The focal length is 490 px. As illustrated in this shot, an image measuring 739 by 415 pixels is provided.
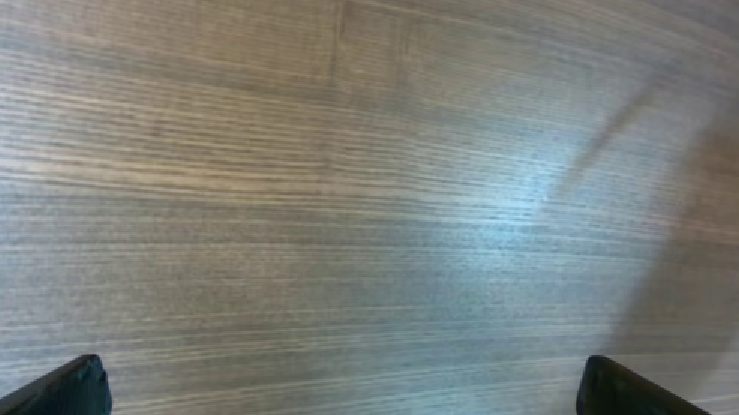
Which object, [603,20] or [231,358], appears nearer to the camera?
[231,358]

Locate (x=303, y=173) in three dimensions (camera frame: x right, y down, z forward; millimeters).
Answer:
(-31, -16, 227)

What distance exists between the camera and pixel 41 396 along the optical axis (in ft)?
0.238

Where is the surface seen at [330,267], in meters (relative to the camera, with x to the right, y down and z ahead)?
(-0.019, 0.029, 0.235)

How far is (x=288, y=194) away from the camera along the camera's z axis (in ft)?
0.736

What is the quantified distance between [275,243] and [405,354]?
0.303ft

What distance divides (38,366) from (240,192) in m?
0.105

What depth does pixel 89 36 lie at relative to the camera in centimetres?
18.7

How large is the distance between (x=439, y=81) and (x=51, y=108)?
0.179 meters

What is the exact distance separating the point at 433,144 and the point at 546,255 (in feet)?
0.333

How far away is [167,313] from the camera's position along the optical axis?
0.666 ft

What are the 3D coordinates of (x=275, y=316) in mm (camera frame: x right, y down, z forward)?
(-44, 51, 224)

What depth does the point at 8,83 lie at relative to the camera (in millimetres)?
175

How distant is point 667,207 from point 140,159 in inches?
13.10

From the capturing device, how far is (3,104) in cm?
17.5

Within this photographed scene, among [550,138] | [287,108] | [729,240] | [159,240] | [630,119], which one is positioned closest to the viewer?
[159,240]

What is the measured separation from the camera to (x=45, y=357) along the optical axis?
18.4cm

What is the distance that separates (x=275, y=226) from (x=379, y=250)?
0.183 ft

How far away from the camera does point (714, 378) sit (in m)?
0.372

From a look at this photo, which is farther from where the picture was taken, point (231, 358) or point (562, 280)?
point (562, 280)

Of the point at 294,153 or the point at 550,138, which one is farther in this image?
the point at 550,138

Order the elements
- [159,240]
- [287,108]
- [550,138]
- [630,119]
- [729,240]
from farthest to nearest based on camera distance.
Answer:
[729,240] → [630,119] → [550,138] → [287,108] → [159,240]

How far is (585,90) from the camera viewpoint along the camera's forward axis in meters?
0.304
